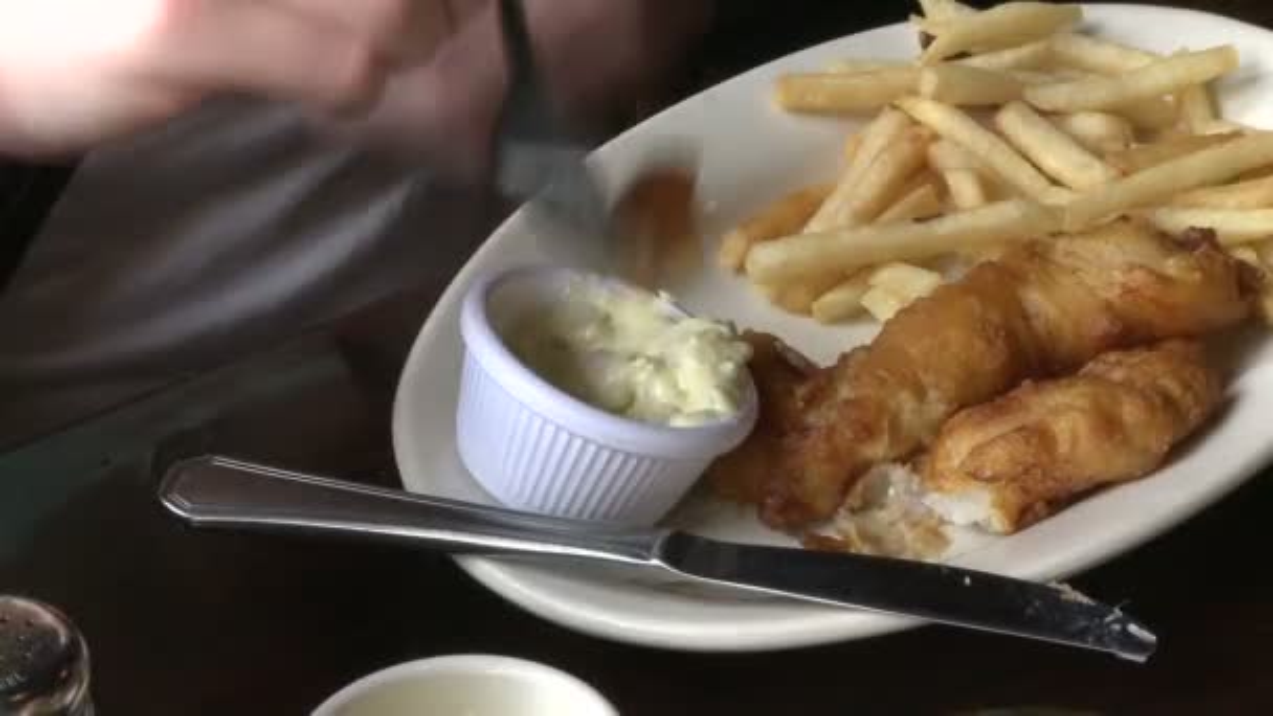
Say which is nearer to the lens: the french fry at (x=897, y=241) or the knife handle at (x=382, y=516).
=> The knife handle
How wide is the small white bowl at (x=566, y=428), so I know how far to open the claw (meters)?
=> 0.061 m
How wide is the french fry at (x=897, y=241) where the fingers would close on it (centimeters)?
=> 0.8 cm
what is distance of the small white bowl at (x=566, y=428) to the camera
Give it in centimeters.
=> 62.0 cm
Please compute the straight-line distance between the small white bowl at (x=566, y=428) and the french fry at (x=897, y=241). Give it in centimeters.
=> 11.8 cm
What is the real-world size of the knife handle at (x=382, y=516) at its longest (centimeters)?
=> 10.6 cm
